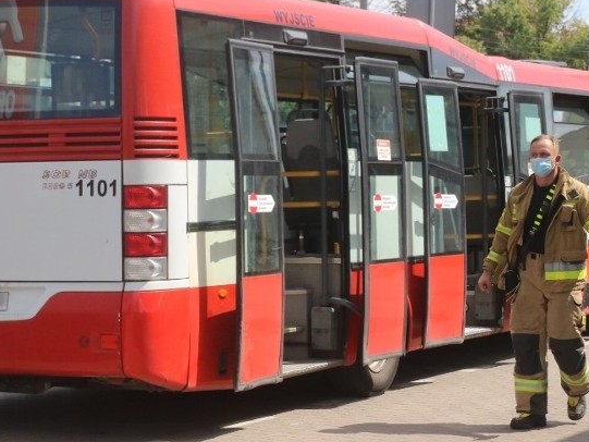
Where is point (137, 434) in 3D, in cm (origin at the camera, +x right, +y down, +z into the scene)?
(-101, 138, 1018)

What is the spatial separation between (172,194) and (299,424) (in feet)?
6.95

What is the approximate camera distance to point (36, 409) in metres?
11.2

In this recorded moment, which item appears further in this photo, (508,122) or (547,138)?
(508,122)

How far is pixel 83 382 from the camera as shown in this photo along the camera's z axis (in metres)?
9.62

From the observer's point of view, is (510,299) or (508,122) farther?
(508,122)

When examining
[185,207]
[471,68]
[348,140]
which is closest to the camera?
[185,207]

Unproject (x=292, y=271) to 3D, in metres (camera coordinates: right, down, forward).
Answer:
(-0.02, 0.36, 11.17)

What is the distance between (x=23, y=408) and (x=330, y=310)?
2324 millimetres

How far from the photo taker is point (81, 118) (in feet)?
30.7

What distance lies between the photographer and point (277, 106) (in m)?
10.3

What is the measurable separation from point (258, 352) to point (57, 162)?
70.2 inches

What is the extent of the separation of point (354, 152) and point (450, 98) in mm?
1869

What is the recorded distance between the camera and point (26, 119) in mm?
9500

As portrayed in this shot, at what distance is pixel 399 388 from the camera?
41.3ft

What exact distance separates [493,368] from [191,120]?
17.8ft

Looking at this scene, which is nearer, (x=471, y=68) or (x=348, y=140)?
(x=348, y=140)

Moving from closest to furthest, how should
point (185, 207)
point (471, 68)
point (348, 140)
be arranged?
point (185, 207) → point (348, 140) → point (471, 68)

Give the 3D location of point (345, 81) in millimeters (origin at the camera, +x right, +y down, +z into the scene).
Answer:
(358, -980, 11023)

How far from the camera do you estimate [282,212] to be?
1023 cm

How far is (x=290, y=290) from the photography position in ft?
36.4

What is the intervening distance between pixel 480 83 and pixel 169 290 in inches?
211

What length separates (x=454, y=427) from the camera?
34.3 ft
